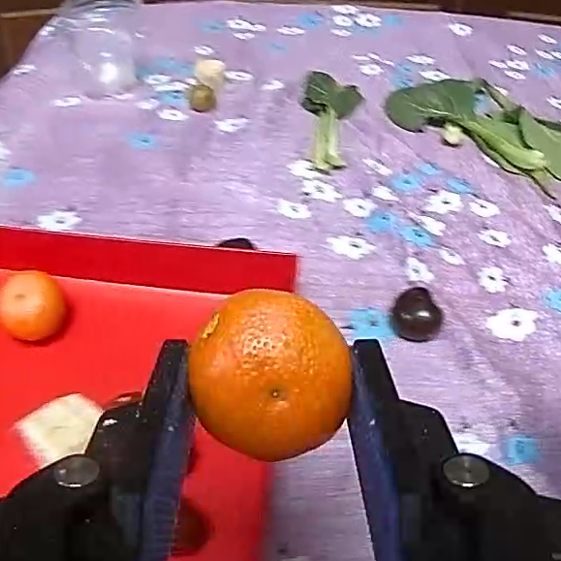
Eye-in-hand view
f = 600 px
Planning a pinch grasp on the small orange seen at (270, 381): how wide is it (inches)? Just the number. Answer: 1.2
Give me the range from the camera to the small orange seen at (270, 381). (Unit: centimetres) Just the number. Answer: 10.2
